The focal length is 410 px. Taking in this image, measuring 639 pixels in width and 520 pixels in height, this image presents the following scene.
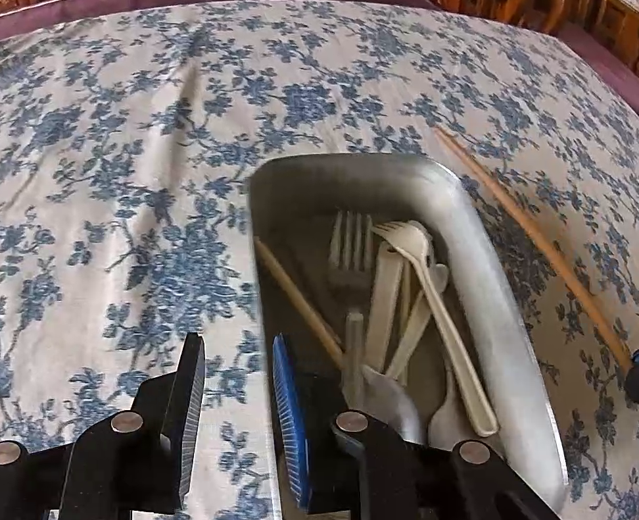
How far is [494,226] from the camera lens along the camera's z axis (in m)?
0.28

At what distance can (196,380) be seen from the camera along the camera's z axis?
95 mm

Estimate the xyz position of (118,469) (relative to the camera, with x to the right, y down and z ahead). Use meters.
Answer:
(-0.035, 0.040, 0.061)

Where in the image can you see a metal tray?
(507,324)

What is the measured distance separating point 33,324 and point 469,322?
25.3 centimetres

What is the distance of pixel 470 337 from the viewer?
0.23 m

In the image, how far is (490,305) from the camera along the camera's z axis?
198 mm

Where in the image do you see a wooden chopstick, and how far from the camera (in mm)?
(297, 304), 192 mm

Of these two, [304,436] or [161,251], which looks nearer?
[304,436]

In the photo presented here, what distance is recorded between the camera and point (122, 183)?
0.26 metres

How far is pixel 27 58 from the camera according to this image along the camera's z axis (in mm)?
365

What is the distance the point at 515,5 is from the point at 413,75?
49.6 cm

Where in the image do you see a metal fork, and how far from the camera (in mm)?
(350,235), 249 mm

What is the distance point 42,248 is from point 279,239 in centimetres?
15.8

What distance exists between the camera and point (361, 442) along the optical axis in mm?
76

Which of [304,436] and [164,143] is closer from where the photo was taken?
[304,436]

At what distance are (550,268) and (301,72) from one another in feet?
0.95

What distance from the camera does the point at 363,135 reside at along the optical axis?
32.2 centimetres

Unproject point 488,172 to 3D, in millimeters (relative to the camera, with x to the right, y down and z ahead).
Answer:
(147, -72, 319)

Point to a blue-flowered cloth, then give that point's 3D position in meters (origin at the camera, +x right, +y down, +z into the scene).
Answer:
(83, 218), at (-0.157, -0.027, 0.238)

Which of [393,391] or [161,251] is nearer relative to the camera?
[393,391]
